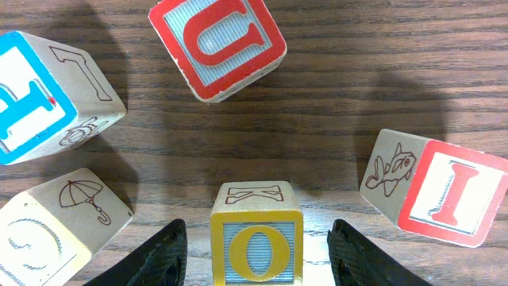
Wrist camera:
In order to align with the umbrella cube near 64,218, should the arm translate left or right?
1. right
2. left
2

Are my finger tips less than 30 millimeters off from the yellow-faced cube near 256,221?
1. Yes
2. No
1

